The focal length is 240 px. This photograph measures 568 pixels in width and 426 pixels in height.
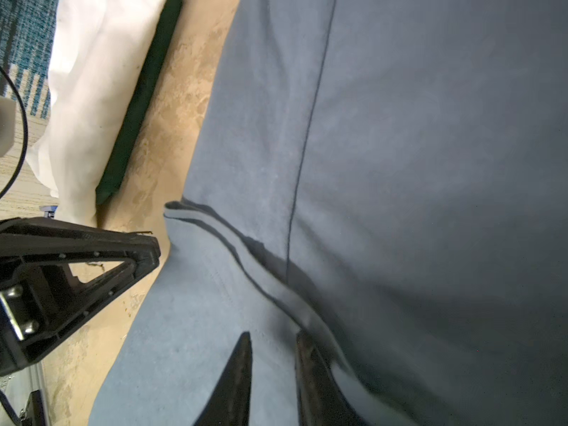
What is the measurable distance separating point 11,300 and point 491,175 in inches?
8.28

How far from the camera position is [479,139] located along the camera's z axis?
0.08 metres

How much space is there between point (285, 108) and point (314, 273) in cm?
7.4

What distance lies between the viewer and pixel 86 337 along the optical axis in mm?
280

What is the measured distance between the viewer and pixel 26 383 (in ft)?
1.35

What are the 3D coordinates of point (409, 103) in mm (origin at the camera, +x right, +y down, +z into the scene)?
(45, -37, 88)

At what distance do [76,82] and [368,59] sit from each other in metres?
0.27

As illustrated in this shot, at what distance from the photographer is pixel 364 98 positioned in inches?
3.78

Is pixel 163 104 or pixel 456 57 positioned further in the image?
pixel 163 104

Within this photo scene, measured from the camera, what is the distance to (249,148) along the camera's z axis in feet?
0.42

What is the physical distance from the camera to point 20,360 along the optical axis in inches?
4.63

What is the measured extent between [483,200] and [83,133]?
301 mm

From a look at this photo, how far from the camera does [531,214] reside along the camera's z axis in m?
0.07

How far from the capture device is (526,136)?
0.07 metres

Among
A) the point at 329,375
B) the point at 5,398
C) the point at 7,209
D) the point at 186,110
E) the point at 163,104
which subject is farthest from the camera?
the point at 7,209

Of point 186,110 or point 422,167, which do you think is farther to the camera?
point 186,110

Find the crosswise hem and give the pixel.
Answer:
[232,236]

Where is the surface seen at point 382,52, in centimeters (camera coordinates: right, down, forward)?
(3.8, -5.9, 9.5)
